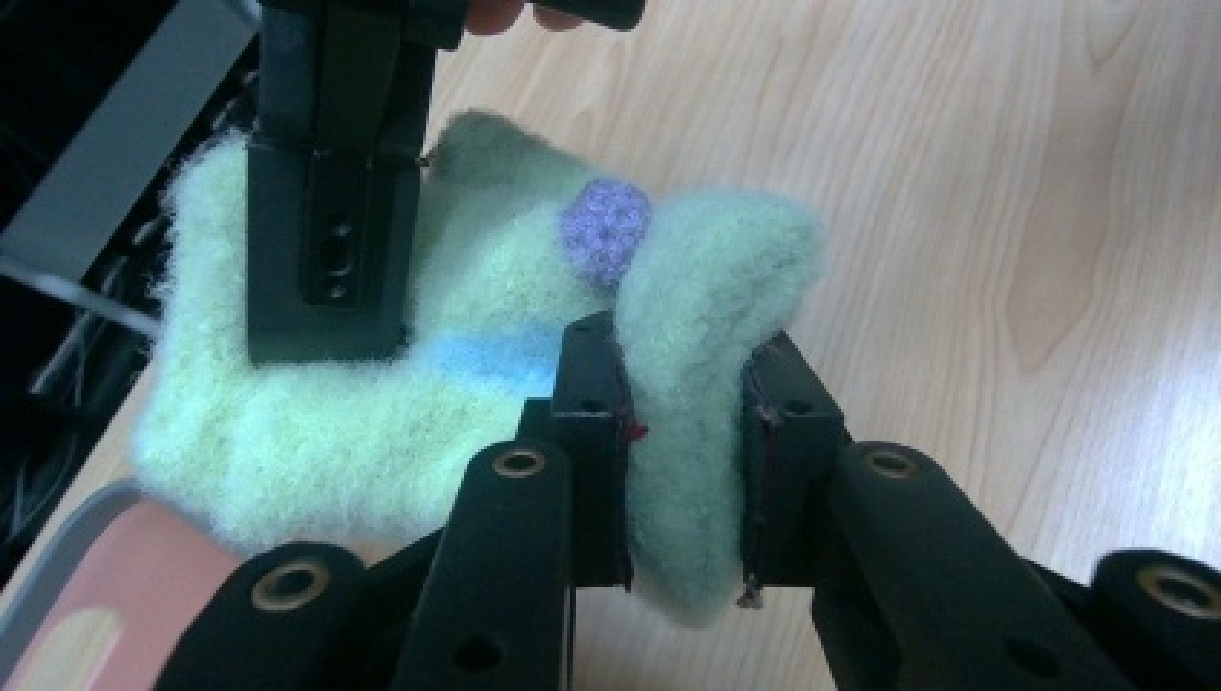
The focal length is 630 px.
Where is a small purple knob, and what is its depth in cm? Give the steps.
Position in the image: (606, 228)
Edge pixels: (579, 270), (623, 183)
Size in the image = √((623 − 579)² + (270 − 183)²) = 97 px
Physical size ≈ 1.7 cm
Distance from the camera = focal length × physical size ÷ size in the image = 630 × 1.7 ÷ 97 = 11.0 cm
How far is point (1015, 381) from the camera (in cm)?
20.0
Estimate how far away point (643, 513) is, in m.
0.089
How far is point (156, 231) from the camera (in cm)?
169.5
